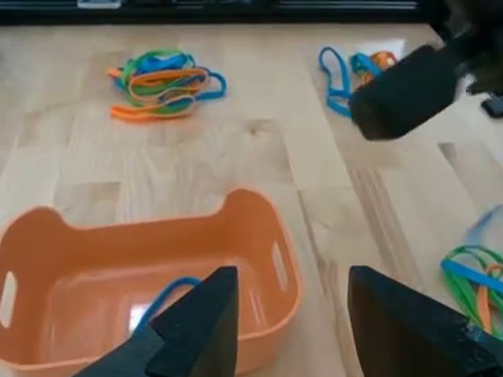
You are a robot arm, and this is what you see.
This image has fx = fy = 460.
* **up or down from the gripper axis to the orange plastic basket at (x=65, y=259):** Down
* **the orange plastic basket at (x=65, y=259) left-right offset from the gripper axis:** Left: 12.6 centimeters
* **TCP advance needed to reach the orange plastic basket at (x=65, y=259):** 16.2 centimeters
